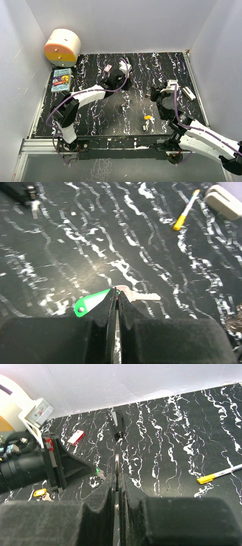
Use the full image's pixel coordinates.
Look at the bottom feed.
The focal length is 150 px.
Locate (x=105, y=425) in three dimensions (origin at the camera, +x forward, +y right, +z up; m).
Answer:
(0.609, -0.065, 0.124)

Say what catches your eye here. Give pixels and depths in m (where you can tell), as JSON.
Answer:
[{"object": "keyring", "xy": [117, 462]}, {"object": "black stick", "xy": [117, 424], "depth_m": 0.557}, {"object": "green key", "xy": [99, 473]}, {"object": "yellow-capped pen", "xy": [219, 474], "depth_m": 0.368}]

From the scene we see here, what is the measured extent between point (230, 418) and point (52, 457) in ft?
1.738

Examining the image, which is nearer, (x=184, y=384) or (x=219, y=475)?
(x=219, y=475)

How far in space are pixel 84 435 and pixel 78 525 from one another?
596 millimetres

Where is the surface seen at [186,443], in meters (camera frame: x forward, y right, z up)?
(0.457, 0.201, 0.039)

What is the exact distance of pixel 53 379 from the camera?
618mm

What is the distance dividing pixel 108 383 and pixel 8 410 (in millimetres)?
402

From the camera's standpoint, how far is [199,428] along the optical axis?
47.9cm

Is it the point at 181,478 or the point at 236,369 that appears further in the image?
the point at 236,369

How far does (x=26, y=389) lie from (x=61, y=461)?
23.24 inches

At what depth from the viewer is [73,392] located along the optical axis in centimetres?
65.3

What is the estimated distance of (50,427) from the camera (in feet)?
2.319

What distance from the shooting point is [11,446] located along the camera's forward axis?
0.653m

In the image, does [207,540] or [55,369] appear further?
[55,369]

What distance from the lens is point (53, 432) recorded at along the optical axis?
677mm

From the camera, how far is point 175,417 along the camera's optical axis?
535mm

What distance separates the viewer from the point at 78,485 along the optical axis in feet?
1.540
